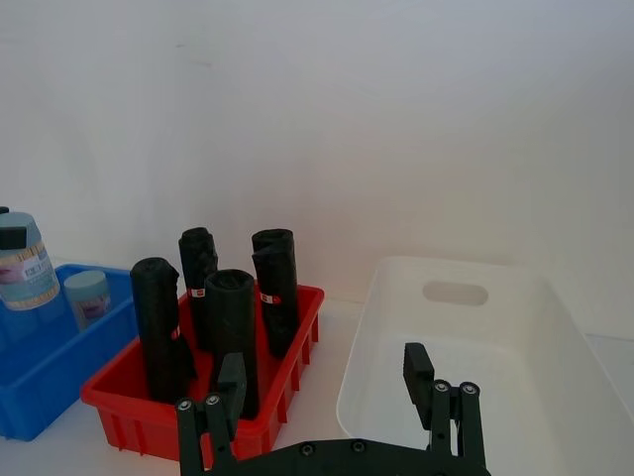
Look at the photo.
- Camera-wise, the spot at pixel [592, 181] or the spot at pixel [32, 120], which is closer?
- the spot at pixel [592, 181]
- From the camera's point of view, is the spot at pixel [154, 219] more than 200 cm away? Return a boolean.
- false
- Camera-to-spot at pixel [595, 179] range (cm)?
- around 46.2 cm
- How far off is the spot at pixel [245, 324] from whoever took this picture (cm)?
- around 34.5 cm
- i need the depth for the spot at pixel [278, 424]
Give it in cm.
- around 38.5 cm
- I need the actual distance from the spot at pixel [245, 324] to the spot at pixel [278, 424], not the on-screen one. Give it in cm.
- around 11.9 cm
- Could you tell me how far apart the spot at pixel [593, 61] and the spot at pixel [32, 120] really are (cm)?
- around 81.9 cm
- The spot at pixel [593, 61] is how far from the camera (cm)?
- around 42.0 cm
